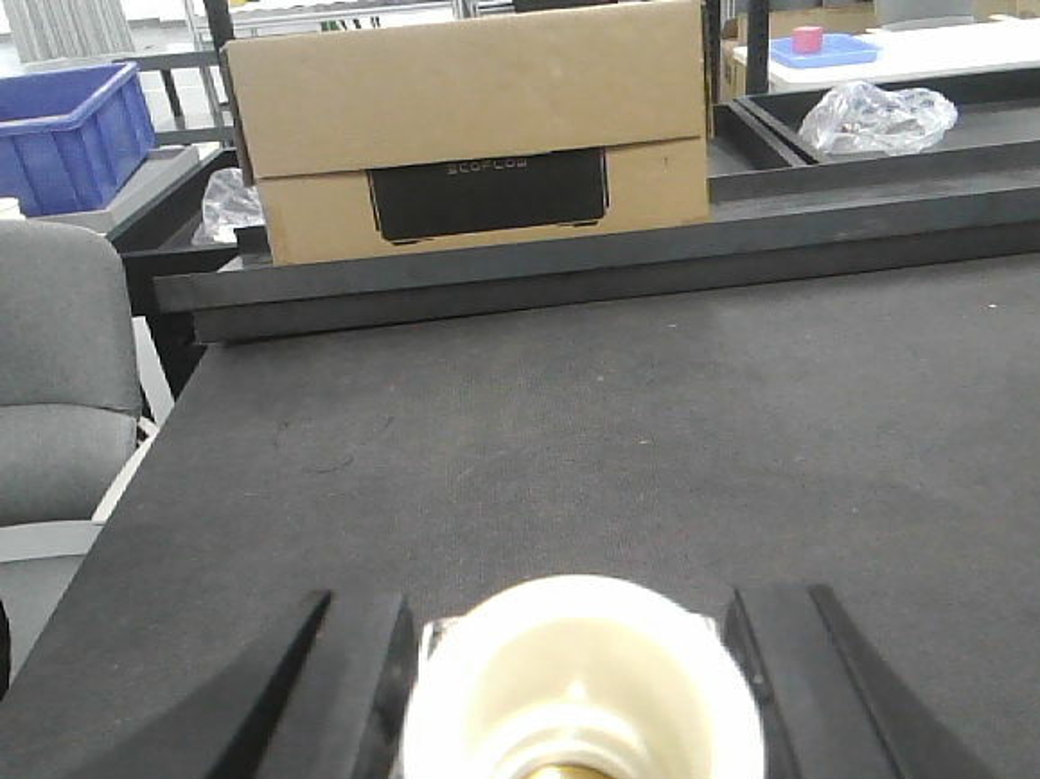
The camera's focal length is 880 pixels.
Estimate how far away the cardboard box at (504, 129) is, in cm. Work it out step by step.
Physical size ~ 45.4 cm
Edge pixels: (249, 154), (706, 110)
Apparent size = sqrt((706 - 249)**2 + (154 - 110)**2) = 459 px
Distance = focal length * physical size / apparent size = 880 * 45.4 / 459 = 87.0 cm
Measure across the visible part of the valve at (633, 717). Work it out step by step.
Physical size ~ 3.5 cm
Edge pixels: (405, 717), (760, 717)
Apparent size = 760 - 405 = 355 px
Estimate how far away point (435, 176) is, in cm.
89.5
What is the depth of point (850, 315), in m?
0.891
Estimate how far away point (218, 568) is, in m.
0.624
